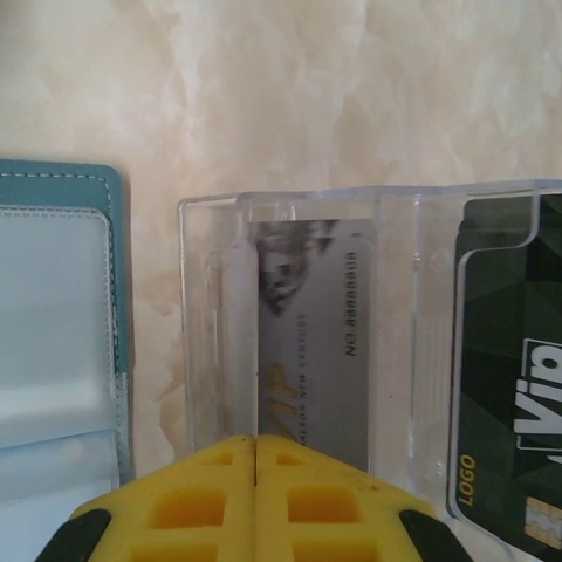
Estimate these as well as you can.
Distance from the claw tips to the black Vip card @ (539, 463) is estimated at 7 cm.
